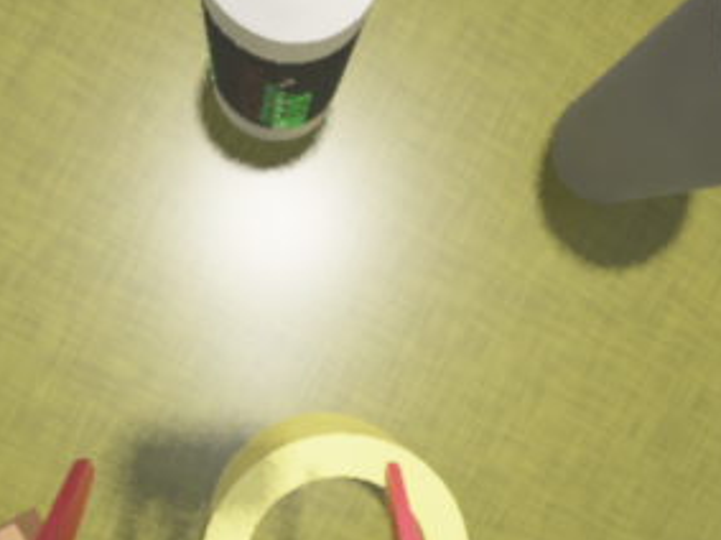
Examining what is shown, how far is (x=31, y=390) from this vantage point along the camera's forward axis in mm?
216

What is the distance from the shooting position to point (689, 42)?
19.2 cm

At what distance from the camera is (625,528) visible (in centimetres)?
27.5

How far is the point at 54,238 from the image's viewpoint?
226 millimetres

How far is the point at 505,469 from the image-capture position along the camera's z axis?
26.3cm

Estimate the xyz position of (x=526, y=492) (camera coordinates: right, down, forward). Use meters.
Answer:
(0.084, 0.116, 0.264)

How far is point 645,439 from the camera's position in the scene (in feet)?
0.924

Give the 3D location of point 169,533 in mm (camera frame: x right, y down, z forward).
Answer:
(-91, 126, 223)

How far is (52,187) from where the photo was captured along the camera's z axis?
0.228 metres

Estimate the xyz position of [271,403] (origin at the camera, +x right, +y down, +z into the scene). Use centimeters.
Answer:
(-4.4, 6.5, 24.0)

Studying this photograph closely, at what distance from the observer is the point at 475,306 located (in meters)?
0.267

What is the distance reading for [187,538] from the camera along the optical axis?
0.224 m
